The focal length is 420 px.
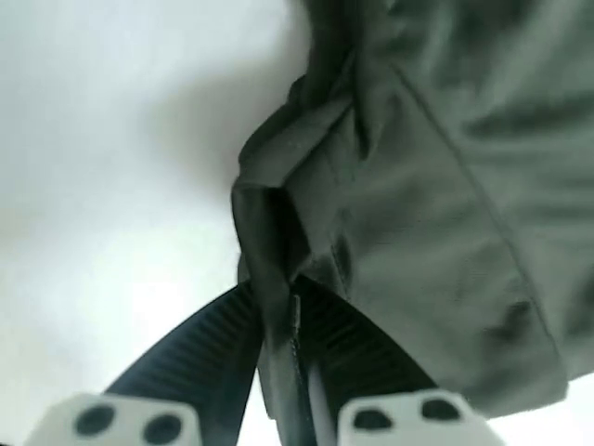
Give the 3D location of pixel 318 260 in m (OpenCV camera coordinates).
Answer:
(0.004, 0.012, 0.137)

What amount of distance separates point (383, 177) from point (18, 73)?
114 millimetres

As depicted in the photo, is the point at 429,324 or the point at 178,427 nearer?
the point at 178,427

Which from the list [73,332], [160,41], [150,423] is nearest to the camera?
[150,423]

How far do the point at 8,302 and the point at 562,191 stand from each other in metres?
0.191

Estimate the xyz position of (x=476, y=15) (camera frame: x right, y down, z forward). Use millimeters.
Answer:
(49, -60, 121)

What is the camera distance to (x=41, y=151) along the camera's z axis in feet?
0.421

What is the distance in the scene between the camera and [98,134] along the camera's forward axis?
0.422 feet

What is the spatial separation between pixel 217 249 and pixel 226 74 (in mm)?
57

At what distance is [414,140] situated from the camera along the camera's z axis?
0.133 m

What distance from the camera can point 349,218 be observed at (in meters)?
0.141

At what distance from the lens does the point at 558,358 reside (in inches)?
6.46

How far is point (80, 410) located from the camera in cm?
7.2

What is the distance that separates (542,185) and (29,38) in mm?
165

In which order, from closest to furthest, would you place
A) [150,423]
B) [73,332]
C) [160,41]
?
[150,423], [160,41], [73,332]

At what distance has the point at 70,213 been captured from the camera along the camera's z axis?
0.442ft

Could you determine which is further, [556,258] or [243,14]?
[556,258]

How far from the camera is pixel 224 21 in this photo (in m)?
0.123

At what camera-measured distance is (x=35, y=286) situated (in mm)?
141

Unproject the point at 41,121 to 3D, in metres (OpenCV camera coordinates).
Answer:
(-0.080, -0.031, 0.126)

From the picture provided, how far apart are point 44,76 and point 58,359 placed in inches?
3.77

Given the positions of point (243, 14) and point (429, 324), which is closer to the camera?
point (243, 14)

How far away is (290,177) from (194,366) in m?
0.062
